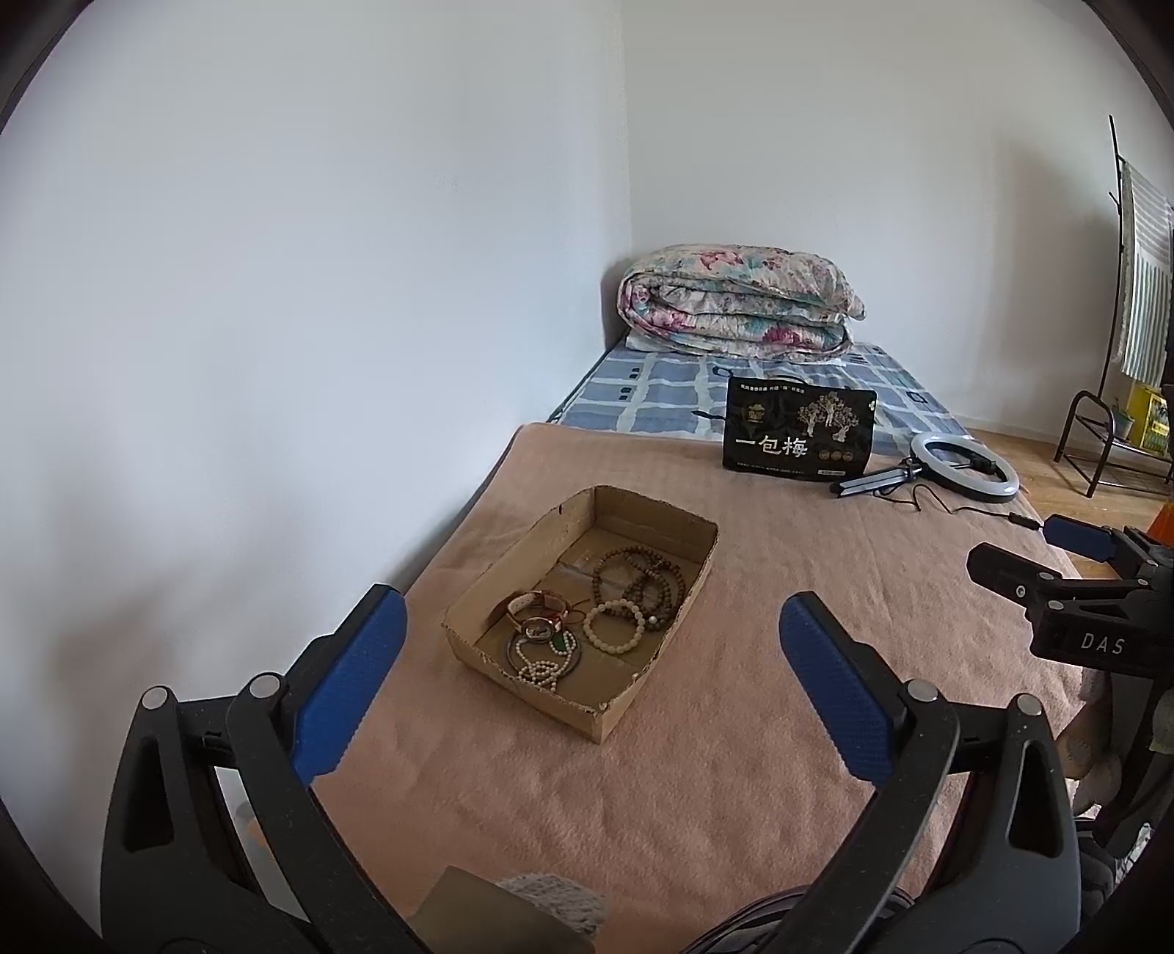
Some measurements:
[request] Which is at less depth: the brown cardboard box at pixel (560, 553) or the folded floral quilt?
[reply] The brown cardboard box is closest.
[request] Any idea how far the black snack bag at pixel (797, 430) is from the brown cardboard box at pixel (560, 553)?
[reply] Looks like 39.6cm.
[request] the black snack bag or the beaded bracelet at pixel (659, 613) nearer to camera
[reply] The beaded bracelet is nearer.
